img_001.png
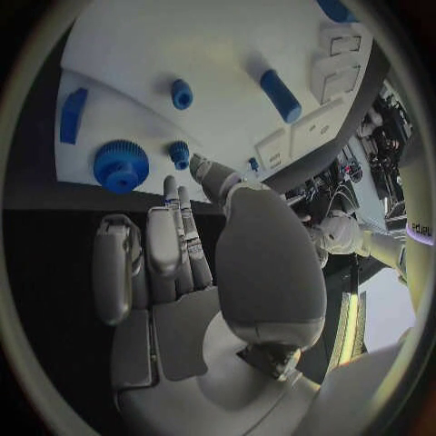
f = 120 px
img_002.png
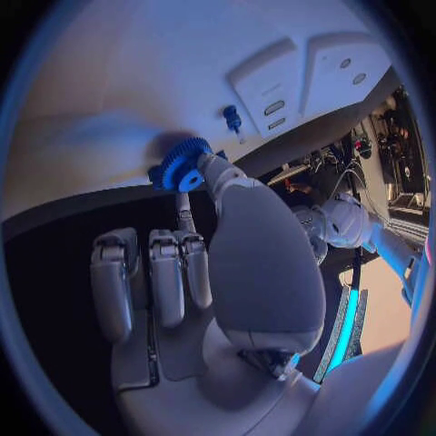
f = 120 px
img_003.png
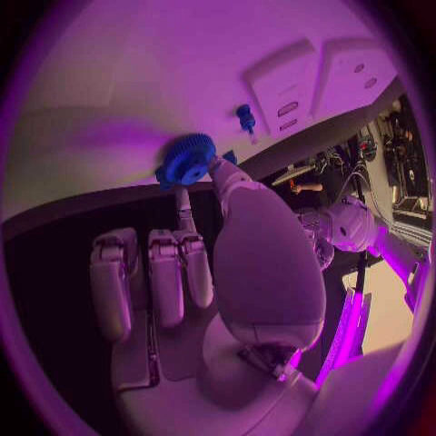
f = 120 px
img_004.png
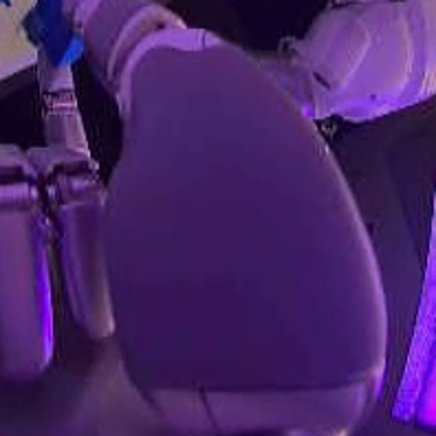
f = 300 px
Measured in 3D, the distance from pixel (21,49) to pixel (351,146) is 2.874 m.
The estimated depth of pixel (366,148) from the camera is 2.567 m.
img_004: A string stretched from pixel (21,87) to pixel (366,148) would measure 2.777 m.
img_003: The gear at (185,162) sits 0.118 m from the camera.
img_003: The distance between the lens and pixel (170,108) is 0.070 m.
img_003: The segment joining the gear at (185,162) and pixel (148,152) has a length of 0.038 m.
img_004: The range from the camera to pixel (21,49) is 0.216 m.
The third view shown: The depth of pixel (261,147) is 0.202 m.
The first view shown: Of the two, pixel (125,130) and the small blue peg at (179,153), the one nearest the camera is pixel (125,130).
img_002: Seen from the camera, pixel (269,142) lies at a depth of 0.218 m.
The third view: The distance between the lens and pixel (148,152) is 0.102 m.
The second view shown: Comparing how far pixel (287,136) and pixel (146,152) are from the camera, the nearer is pixel (146,152).
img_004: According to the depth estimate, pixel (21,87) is 0.338 m from the camera.
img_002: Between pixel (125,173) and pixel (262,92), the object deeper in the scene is pixel (125,173).
